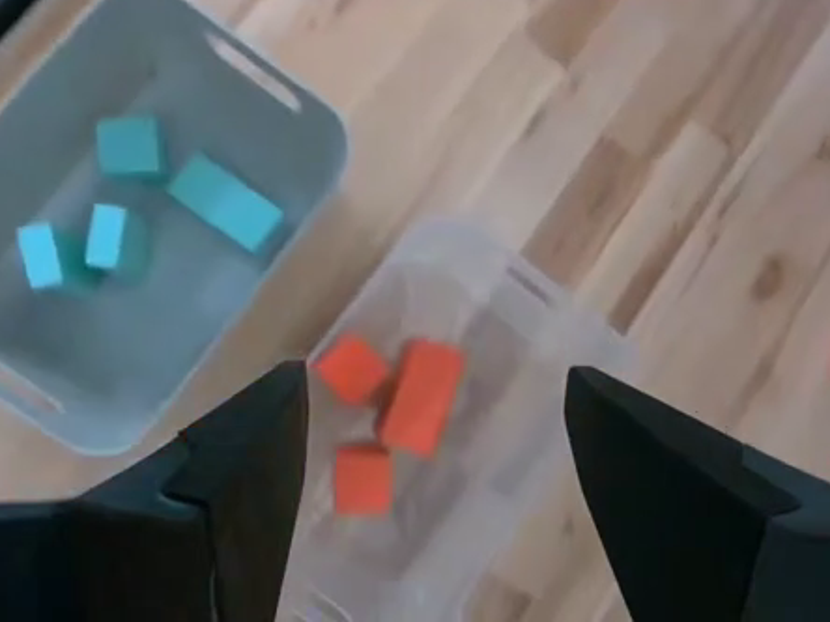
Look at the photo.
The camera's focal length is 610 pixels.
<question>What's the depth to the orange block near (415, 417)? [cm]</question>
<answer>Approximately 33.0 centimetres</answer>
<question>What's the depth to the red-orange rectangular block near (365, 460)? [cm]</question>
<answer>Approximately 32.4 centimetres</answer>
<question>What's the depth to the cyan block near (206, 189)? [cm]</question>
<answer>Approximately 34.2 centimetres</answer>
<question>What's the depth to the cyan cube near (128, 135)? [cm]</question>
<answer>Approximately 32.2 centimetres</answer>
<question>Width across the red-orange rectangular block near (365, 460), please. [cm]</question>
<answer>Approximately 3.1 centimetres</answer>
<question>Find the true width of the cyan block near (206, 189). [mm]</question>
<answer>Approximately 29 millimetres</answer>
